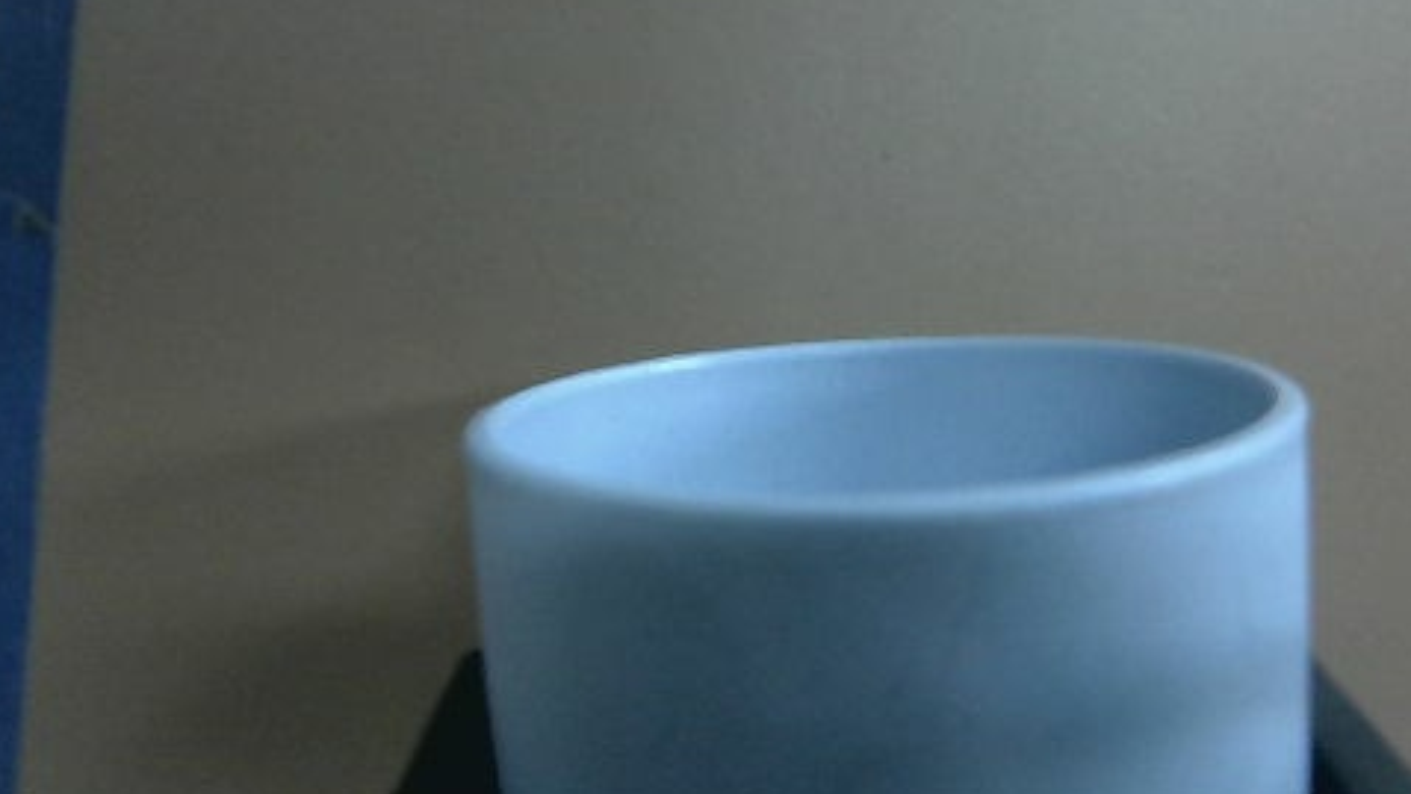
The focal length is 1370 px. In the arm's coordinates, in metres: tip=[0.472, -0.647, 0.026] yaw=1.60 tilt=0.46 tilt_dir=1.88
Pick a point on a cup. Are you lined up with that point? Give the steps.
Cup: at (863, 624)
Going straight down, the gripper lands at: (787, 640)
Offset right in the picture ≈ -0.029 m, ignoring height (the point only appears right of the landing spot because of the viewpoint)
Offset up in the picture ≈ 0.026 m
Picture right, in the arm's axes = (cos(yaw), sin(yaw)) = (cos(1.60), sin(1.60)) = (-0.029, 1.000)
Picture up, in the arm's axes = (-sin(yaw), cos(yaw)) = (-1.000, -0.029)
Move = offset right * picture right + offset up * picture up = -0.029 * (-0.029, 1.000) + 0.026 * (-1.000, -0.029) = (-0.025, -0.030) m
Goal = tip + move = (0.472, -0.647) + (-0.025, -0.030) = (0.447, -0.677) m
Length of the move = sqrt((-0.025)^2 + (-0.030)^2) = 0.039 m
Lined up (within 0.02 m)? 0.039 >= 0.02, so no
